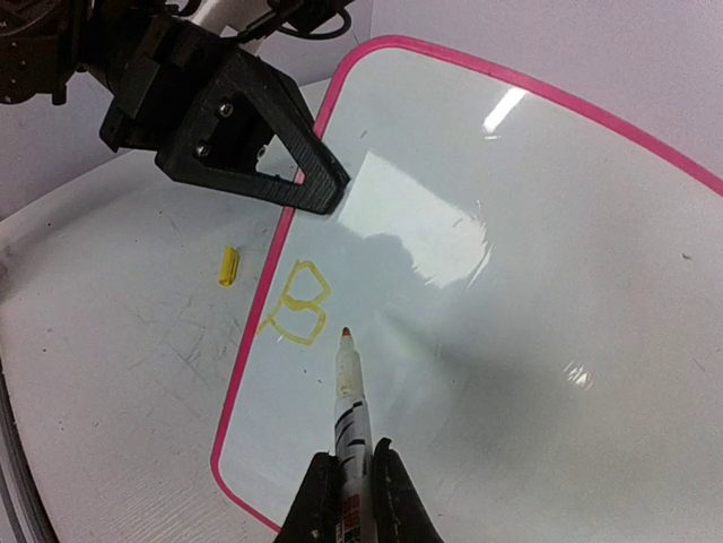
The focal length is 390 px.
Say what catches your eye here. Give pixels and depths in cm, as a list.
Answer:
- white marker (351, 417): 10.0 cm

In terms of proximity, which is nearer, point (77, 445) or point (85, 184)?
point (77, 445)

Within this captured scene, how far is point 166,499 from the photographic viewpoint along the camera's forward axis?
9.30 inches

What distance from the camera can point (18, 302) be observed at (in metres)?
0.330

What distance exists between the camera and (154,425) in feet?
0.896

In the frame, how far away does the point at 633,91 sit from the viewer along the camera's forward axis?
379 millimetres

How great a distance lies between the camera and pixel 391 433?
0.552 ft

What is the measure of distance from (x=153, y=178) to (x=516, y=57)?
21.99 inches

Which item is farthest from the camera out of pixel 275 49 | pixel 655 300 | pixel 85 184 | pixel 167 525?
pixel 275 49

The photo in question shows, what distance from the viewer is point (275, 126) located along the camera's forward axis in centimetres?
15.6

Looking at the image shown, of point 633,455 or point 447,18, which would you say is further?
point 447,18

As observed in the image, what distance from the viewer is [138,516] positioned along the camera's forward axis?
223mm

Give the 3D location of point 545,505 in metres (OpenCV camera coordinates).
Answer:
(0.086, 0.104, 0.138)

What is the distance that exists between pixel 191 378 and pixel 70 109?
0.439 metres

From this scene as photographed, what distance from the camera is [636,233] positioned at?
0.119 meters

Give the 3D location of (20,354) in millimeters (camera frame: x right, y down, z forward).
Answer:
(-341, 84, 292)

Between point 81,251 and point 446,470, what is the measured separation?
445 millimetres

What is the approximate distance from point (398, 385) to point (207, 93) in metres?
0.155
